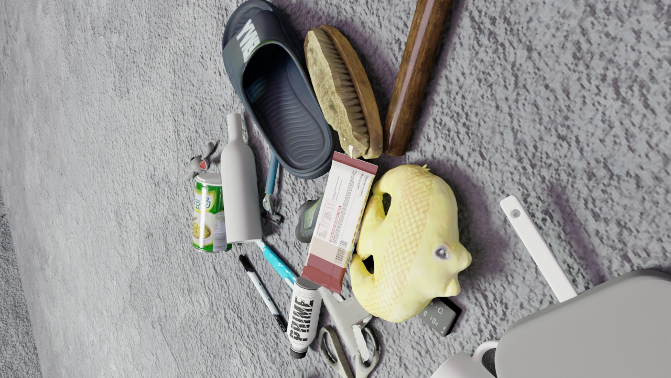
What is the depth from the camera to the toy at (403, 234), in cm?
50.0
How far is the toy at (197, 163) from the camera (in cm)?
84.7
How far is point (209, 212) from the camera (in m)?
0.751
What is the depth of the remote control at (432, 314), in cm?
54.4
